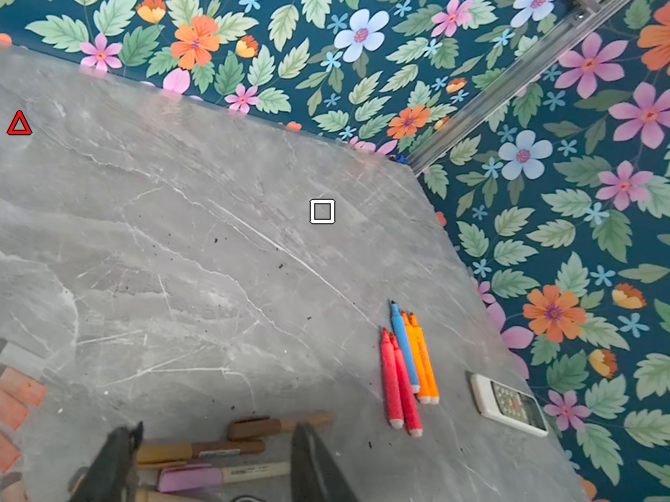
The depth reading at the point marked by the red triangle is 39.8 centimetres.
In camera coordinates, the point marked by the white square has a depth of 70.2 centimetres.
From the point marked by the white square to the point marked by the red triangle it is 44.9 centimetres.
